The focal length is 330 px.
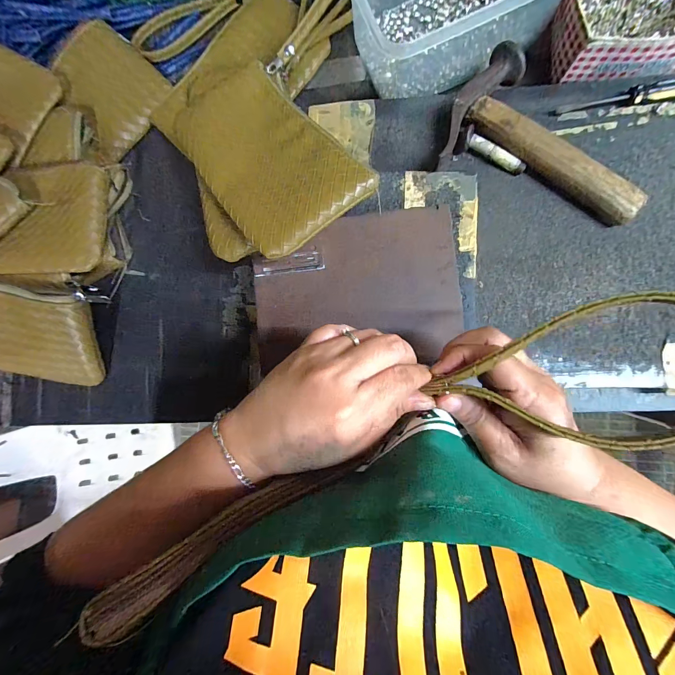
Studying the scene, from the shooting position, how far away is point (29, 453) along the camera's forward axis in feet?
2.755

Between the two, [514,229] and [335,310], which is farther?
[514,229]

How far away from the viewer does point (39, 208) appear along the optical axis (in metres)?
0.336

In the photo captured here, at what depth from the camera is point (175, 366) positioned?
0.385m

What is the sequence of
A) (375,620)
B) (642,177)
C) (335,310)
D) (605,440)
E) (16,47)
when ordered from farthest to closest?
(16,47) > (642,177) > (335,310) > (605,440) > (375,620)

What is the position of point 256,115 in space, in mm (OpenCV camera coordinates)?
(-75, -208, 310)

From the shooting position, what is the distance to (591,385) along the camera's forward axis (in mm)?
317

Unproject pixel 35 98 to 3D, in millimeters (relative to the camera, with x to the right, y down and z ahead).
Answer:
(-323, -256, 355)

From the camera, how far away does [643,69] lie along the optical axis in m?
0.314

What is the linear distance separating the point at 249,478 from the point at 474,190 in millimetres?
296

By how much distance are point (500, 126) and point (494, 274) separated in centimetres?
13.8

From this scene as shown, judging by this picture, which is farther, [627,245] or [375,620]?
[627,245]

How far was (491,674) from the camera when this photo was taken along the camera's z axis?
4.98 inches

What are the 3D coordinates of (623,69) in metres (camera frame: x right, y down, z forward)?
(0.271, -0.254, 0.314)

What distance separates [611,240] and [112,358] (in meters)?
0.549

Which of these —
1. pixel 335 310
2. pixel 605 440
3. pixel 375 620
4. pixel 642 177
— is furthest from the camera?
pixel 642 177

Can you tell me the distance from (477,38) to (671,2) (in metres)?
0.187

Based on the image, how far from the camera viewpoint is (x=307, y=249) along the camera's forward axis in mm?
293

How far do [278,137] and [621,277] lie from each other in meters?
0.349

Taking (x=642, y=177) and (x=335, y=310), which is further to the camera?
(x=642, y=177)

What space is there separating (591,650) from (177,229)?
0.464 meters

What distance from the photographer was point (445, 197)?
302 millimetres

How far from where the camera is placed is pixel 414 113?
0.346 metres
